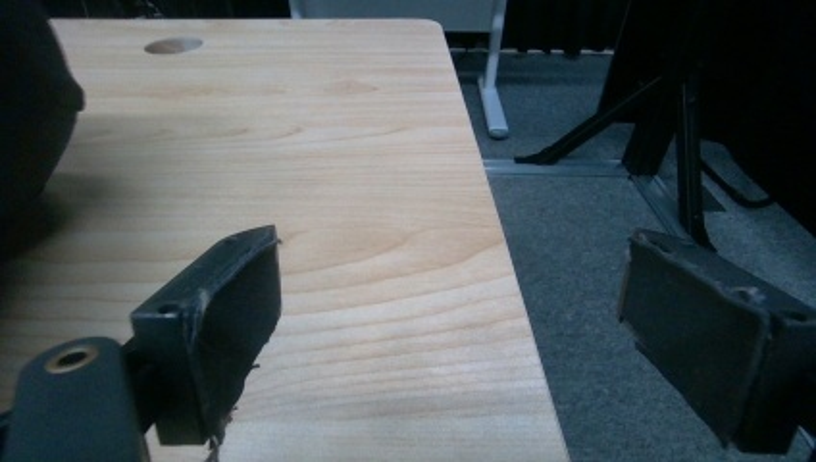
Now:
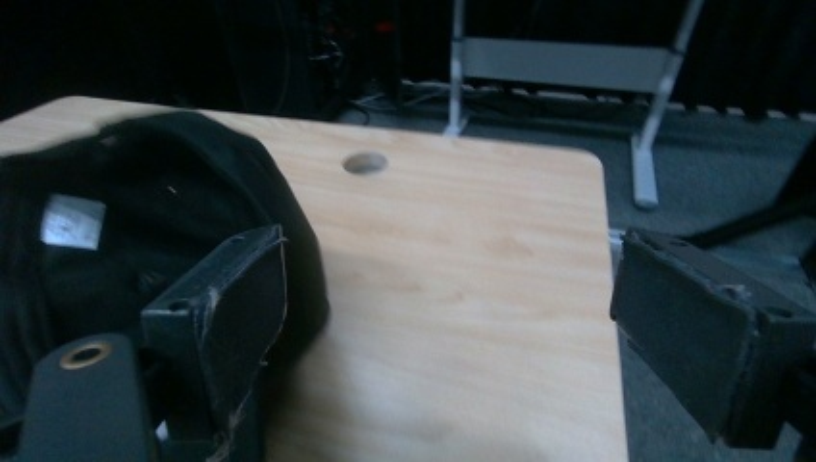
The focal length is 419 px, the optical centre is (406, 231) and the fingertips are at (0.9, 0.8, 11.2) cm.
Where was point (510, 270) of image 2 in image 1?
[355, 103]
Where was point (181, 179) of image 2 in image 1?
out of view
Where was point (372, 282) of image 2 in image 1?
[185, 133]
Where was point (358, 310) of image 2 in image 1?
[166, 159]
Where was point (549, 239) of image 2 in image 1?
[394, 77]
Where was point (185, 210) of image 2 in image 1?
out of view
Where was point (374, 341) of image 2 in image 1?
[189, 182]
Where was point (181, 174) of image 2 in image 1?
out of view
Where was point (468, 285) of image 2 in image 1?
[307, 121]
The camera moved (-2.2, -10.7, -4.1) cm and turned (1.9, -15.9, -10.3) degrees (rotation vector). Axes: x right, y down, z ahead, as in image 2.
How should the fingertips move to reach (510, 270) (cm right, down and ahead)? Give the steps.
Same point in image 1: (355, 103)
Lens distortion: small
With the camera's turn undone = (355, 103) rotated by (-1.9, 15.9, 10.3) degrees = (494, 120)
Parallax in y = 120 - 270 = -150 px
Pixels from centre = 120 - 231 = -111 px
Depth = (focal length * move down - pixels from centre * move ahead) / parallax = (419 * (-10.7) - (-111) * (-4.1)) / (-150) = (-4483.3 - 455.1) / (-150) = -4938.4 / (-150) = 32.9 cm
Right of the camera = (x - centre x) * depth / focal length = (510 - 406) * 32.9 / 419 = 8.2 cm
Down from the camera = (y - centre y) * depth / focal length = (270 - 231) * 32.9 / 419 = 3.1 cm
From the fingertips = (right, down, depth) - fingertips = (8.2, 3.1, 32.9) - (0.9, 0.8, 11.2) = (7.3, 2.3, 21.7) cm
Would closing now pinch that exact spot? no
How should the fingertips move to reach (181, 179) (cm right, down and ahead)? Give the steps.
Same point in image 1: out of view, so can't triangulate
Estimated depth: about 26.2 cm
Right of the camera = (x - centre x) * depth / focal length = (181 - 406) * 26.2 / 419 = -14.1 cm
Down from the camera = (y - centre y) * depth / focal length = (179 - 231) * 26.2 / 419 = -3.3 cm
From the fingertips = (right, down, depth) - fingertips = (-14.1, -3.3, 26.2) - (0.9, 0.8, 11.2) = (-15.0, -4.1, 15.0) cm
Would closing now pinch that exact spot? no
